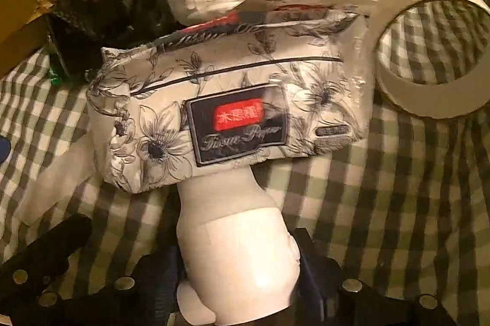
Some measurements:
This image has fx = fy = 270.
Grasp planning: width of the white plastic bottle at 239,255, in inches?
About 1.6 inches

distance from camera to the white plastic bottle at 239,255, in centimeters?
About 8.1 centimeters

